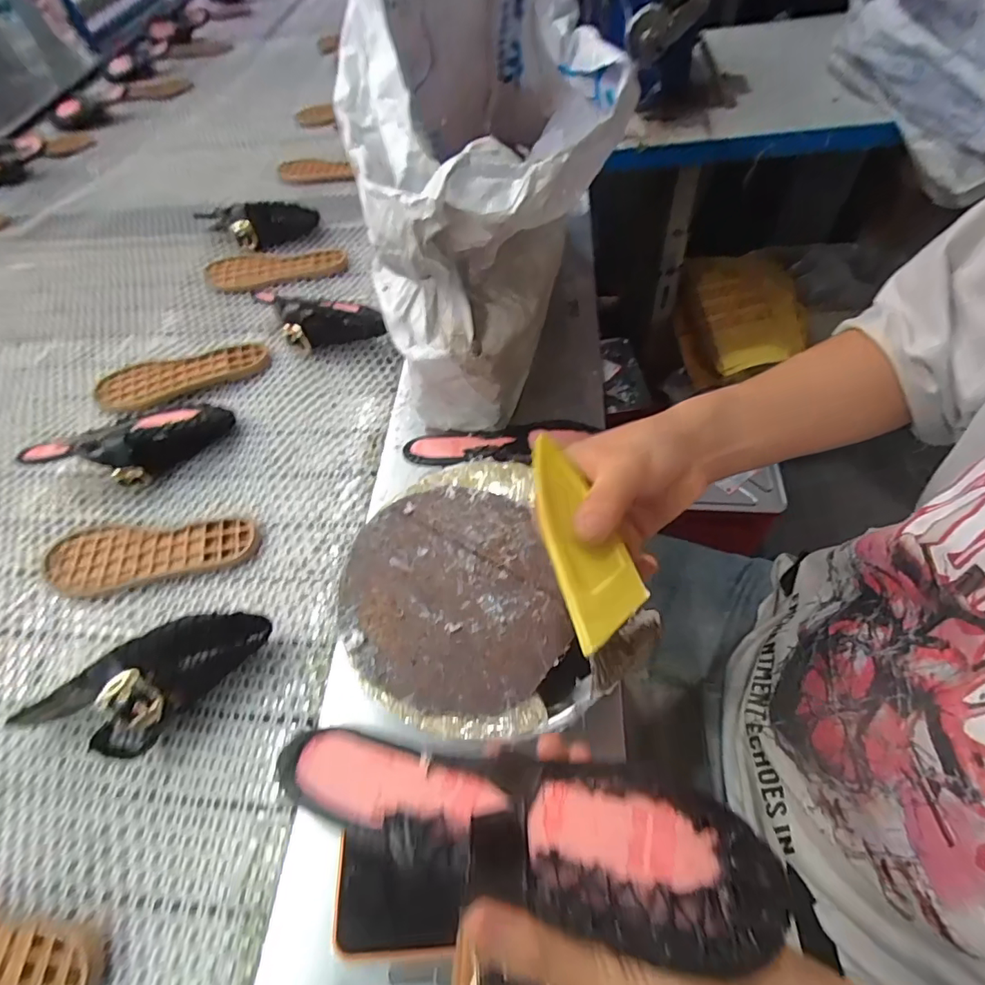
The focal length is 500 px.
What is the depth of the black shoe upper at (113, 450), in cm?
57.4
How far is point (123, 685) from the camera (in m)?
0.378
